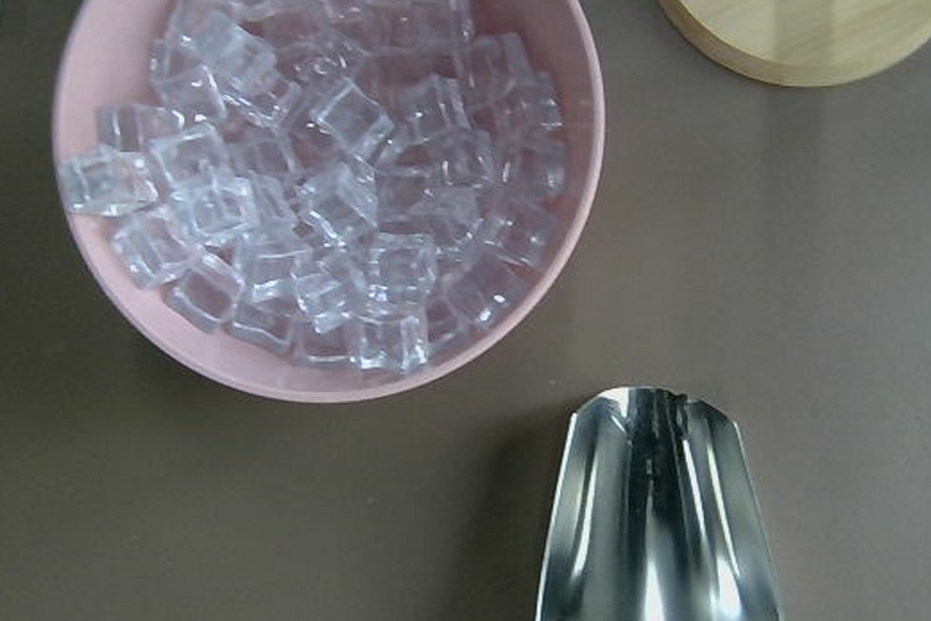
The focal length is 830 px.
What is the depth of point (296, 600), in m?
0.380
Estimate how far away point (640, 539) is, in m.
0.355
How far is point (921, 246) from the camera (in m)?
0.372
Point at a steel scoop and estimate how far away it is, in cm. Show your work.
Pixel: (657, 593)
Opposite edges: (543, 560), (770, 560)
Span in pixels = 770 - 543 = 227 px
Actual span ≈ 9.5 cm
Distance from the camera = focal length · actual span / span in pixels = 830 · 9.5 / 227 = 34.7 cm
